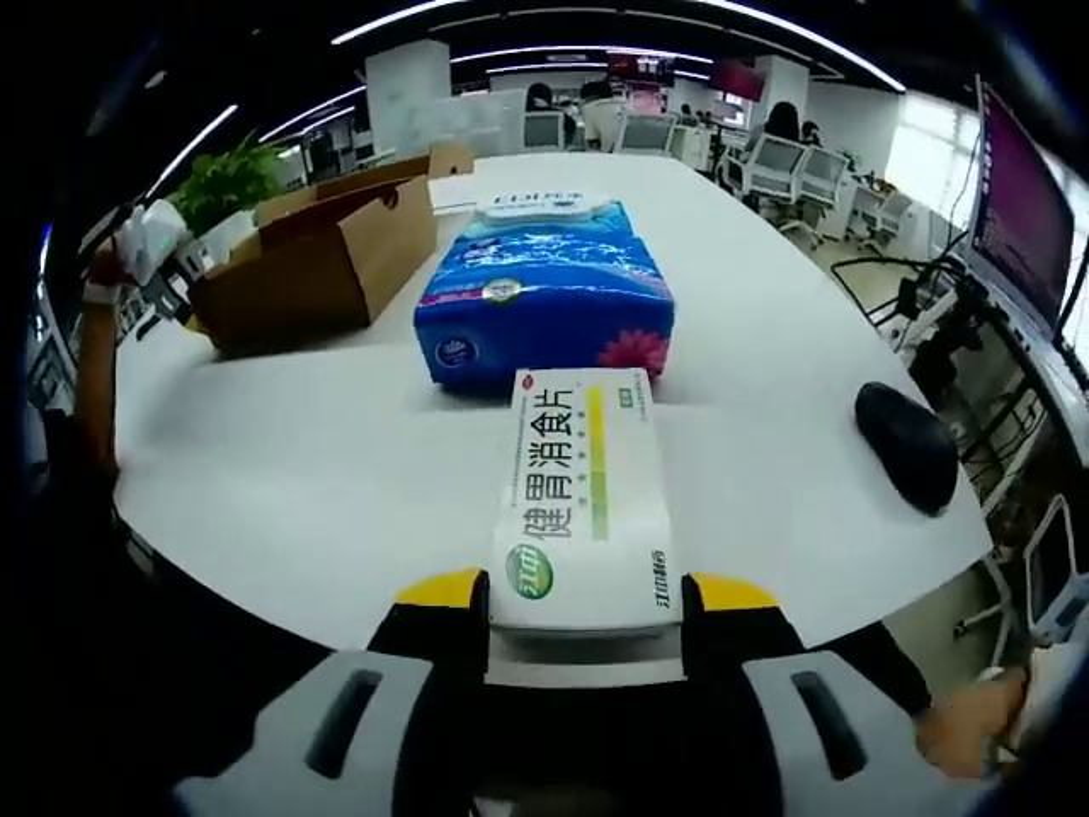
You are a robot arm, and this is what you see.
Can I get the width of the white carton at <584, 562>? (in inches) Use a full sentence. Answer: The white carton at <584, 562> measures 2 inches across.
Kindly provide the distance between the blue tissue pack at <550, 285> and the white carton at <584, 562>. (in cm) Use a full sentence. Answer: From the blue tissue pack at <550, 285> to the white carton at <584, 562> it is 13 centimetres.
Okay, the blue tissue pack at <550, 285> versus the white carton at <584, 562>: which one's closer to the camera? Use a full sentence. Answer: In this photo, of the blue tissue pack at <550, 285> and the white carton at <584, 562>, the one closer to the camera is the white carton.
